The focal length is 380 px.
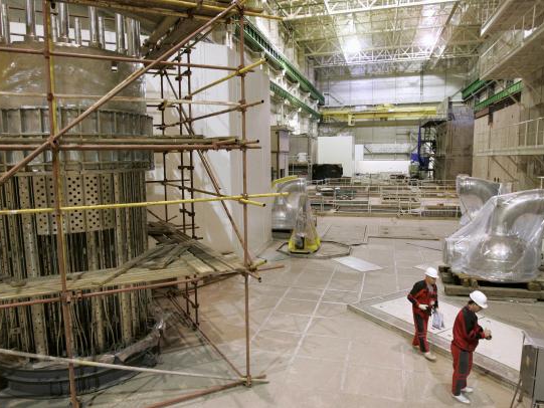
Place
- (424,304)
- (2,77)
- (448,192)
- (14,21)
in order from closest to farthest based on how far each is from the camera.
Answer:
1. (2,77)
2. (424,304)
3. (14,21)
4. (448,192)

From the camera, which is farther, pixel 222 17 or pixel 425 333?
pixel 425 333

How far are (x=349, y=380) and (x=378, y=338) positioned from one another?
4.65 feet

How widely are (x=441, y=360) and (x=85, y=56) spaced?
627 centimetres

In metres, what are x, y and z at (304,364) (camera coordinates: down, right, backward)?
(2.41, 0.48, -5.77)

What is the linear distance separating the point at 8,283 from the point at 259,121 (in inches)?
337

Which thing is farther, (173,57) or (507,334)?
(173,57)

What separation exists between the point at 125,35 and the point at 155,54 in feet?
3.75

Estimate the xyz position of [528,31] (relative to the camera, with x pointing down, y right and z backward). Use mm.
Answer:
(-6407, 9519, -14460)

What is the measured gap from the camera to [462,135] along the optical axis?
2666 cm

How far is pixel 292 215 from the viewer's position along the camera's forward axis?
1436 centimetres

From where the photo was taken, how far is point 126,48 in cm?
581

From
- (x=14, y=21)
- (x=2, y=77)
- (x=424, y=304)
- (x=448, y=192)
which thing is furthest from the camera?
(x=448, y=192)

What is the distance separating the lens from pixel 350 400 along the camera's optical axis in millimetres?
4899

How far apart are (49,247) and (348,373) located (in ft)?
14.8

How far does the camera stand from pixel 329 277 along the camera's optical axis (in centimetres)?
978

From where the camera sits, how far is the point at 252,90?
11185 millimetres

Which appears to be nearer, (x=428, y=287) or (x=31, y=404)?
(x=31, y=404)

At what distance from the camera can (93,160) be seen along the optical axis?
16.7 feet

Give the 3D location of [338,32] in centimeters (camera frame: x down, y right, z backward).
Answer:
(-1250, 483, -2807)

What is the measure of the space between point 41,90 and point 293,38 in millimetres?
25613

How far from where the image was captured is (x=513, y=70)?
14717 millimetres

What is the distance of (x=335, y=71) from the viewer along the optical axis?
1507 inches
